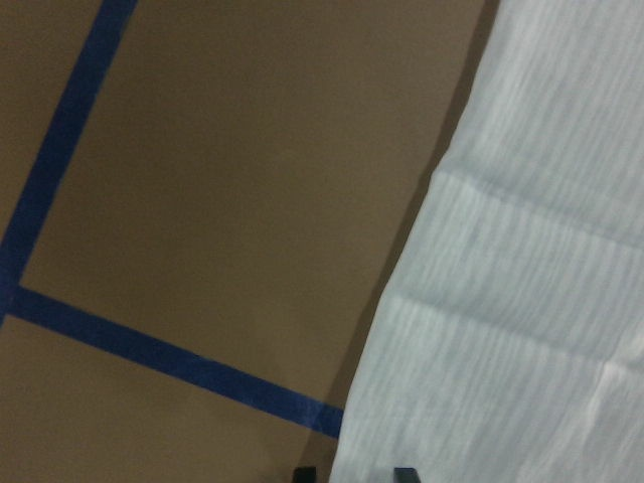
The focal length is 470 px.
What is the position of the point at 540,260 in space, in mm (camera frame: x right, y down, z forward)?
(75, 5, 161)

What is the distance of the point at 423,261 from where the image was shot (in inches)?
6.21

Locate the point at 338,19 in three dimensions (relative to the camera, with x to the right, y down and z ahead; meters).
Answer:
(0.005, -0.073, 0.153)

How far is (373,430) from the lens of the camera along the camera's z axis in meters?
0.158

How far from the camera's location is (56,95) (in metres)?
0.147

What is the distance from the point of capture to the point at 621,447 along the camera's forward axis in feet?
0.546

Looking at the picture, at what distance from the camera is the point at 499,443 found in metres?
0.162

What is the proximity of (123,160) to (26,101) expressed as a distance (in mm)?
34

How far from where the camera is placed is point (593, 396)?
164 mm

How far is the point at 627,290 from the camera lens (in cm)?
16.4

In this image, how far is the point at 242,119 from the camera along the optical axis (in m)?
0.152

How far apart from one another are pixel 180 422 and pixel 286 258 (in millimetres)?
64

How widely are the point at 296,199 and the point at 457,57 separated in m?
0.072

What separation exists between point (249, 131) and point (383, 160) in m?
0.045

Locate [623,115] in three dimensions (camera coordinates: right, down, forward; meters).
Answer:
(0.105, -0.045, 0.162)

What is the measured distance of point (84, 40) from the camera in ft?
0.481

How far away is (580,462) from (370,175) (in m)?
0.126

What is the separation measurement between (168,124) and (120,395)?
0.293 feet
